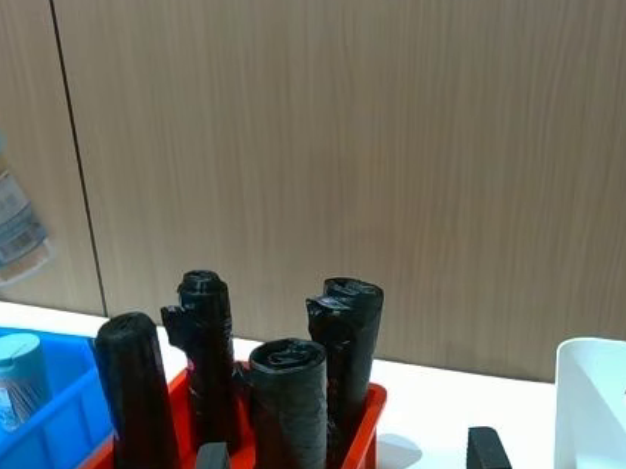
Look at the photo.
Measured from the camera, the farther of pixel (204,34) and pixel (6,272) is pixel (204,34).
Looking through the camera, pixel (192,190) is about 25.9 inches away.
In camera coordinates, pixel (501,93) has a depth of 20.5 inches.
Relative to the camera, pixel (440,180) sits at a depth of 22.2 inches.
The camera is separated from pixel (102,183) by 27.3 inches.
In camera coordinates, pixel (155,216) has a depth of 27.0 inches.
